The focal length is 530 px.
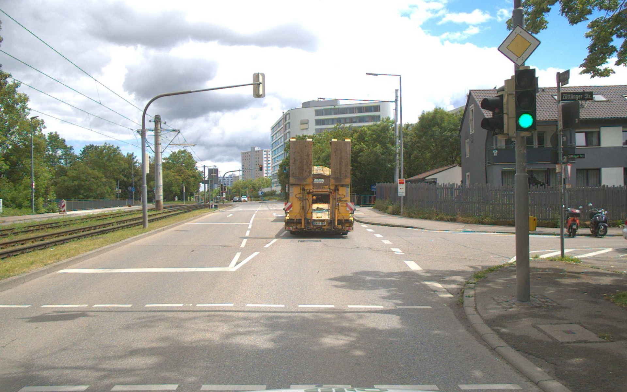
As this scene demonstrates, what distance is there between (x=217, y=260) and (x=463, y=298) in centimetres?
629

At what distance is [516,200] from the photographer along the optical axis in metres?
26.9

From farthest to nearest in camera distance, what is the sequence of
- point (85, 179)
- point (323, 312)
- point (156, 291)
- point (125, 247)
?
point (85, 179), point (125, 247), point (156, 291), point (323, 312)

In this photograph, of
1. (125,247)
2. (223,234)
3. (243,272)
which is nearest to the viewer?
(243,272)

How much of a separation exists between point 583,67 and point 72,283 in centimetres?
1055

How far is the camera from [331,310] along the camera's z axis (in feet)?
23.4

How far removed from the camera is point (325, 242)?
17.1m

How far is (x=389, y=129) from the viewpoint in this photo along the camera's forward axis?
2083 inches

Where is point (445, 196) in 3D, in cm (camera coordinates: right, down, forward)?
(699, 21, 2909)

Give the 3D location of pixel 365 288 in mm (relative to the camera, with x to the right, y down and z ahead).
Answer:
(783, 1525, 8857)

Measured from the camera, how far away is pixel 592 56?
10.7m

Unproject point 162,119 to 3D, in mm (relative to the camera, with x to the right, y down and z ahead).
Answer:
(-14630, -6562, 49240)

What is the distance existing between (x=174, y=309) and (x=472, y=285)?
4.54 meters

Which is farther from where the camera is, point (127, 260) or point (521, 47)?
point (127, 260)

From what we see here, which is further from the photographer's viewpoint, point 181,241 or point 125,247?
point 181,241

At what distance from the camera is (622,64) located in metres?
11.5

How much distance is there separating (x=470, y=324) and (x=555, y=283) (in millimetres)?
2821

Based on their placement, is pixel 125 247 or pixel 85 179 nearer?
pixel 125 247

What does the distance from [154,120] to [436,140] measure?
1090 inches

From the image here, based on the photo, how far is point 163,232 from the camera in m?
21.3

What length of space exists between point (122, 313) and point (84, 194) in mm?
74663

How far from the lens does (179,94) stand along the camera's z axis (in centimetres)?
2247

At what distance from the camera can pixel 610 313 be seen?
251 inches
